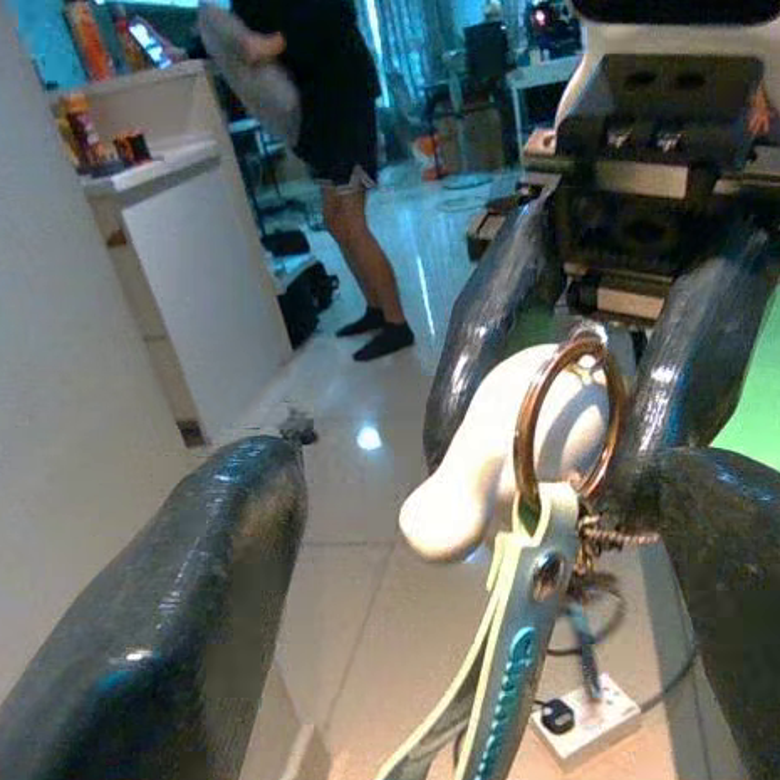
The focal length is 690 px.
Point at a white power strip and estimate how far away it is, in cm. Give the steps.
Position in the image: (609, 720)
Edges: (547, 744), (626, 695)
Size in pixels = √((626 - 547)² + (744 - 695)²) = 93 px
Real size ≈ 12.9 cm
Distance from the camera = focal length · real size / size in pixels = 690 · 12.9 / 93 = 95.7 cm
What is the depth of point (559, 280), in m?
0.16
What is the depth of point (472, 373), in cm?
12.8
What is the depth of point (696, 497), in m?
0.09
